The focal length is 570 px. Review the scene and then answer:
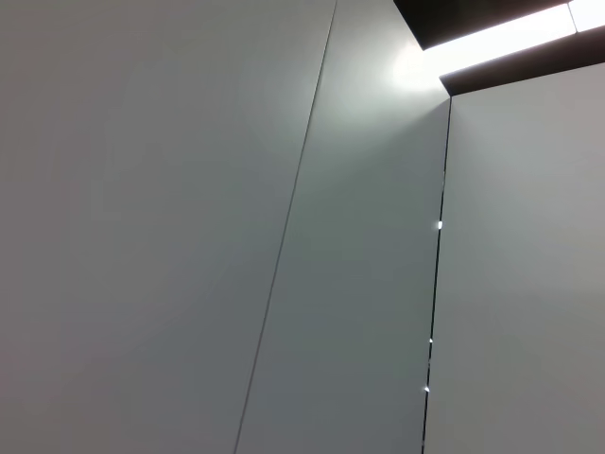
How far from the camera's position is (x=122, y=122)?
0.468 m

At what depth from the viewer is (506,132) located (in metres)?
1.087

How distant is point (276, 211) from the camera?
63.8cm

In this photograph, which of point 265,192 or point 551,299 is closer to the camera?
point 265,192

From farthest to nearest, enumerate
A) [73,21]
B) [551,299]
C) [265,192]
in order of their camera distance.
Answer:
[551,299]
[265,192]
[73,21]

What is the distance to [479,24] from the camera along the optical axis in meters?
2.519

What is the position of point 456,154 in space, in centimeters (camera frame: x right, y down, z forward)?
(31.4, -14.8, 113.7)

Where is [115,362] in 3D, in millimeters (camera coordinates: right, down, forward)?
(-139, 103, 447)

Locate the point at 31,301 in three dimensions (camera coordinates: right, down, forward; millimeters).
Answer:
(-180, 49, 395)

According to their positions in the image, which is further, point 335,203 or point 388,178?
point 388,178

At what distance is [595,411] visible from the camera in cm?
78.2

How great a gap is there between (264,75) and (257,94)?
27 mm

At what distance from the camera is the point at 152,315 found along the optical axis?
480mm

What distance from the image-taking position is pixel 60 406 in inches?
16.00

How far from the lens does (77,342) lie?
0.421 meters

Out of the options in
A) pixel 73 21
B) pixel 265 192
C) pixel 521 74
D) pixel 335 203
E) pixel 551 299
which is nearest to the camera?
pixel 73 21

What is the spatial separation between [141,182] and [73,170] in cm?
6.3

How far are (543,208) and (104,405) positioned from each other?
0.788 m

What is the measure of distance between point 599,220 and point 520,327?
20.6 centimetres

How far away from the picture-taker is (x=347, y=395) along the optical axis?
737mm

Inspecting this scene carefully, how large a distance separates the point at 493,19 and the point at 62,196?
2.430 m

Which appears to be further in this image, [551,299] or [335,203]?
[551,299]

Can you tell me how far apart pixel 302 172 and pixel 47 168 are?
332 mm
